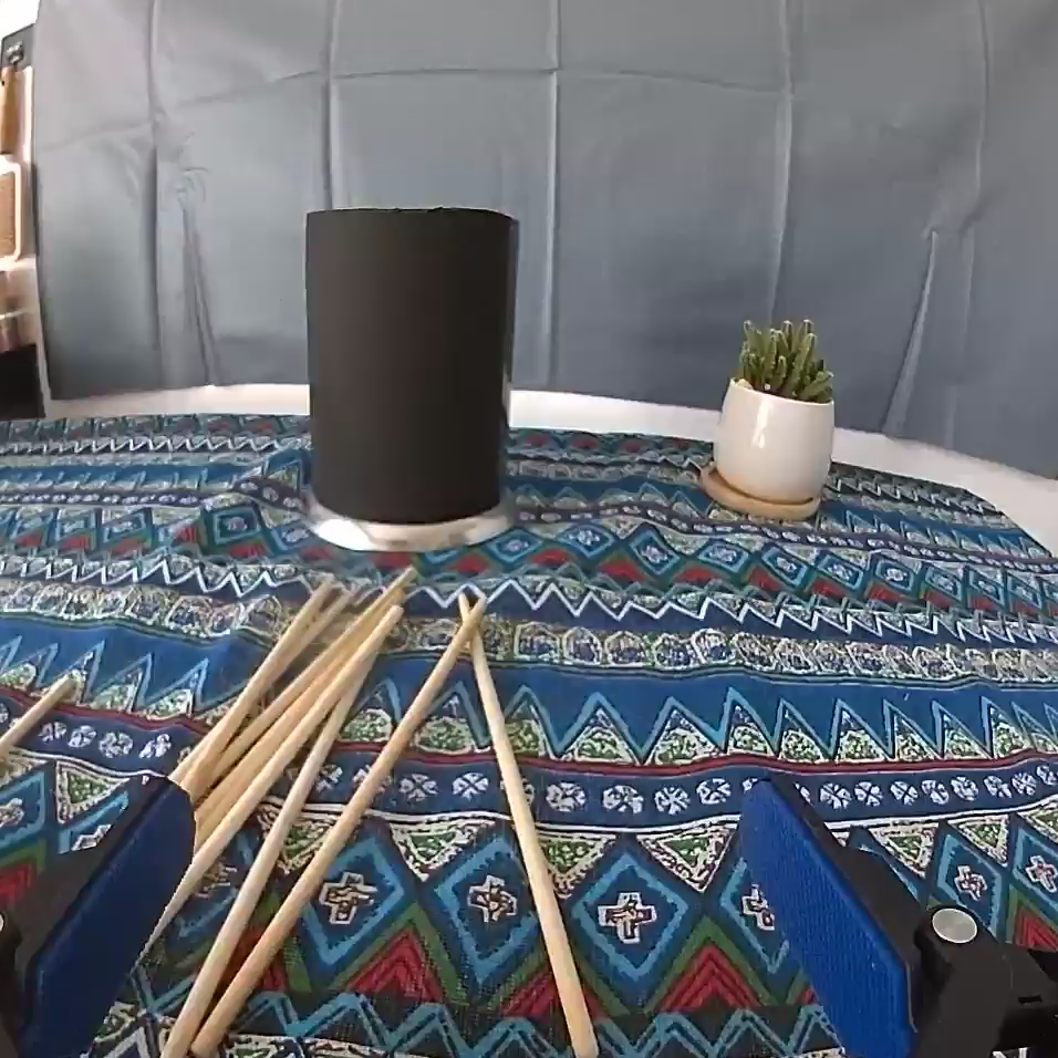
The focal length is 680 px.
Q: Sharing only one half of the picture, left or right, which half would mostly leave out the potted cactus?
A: Left.
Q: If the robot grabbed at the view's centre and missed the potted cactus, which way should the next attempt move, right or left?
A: Right.
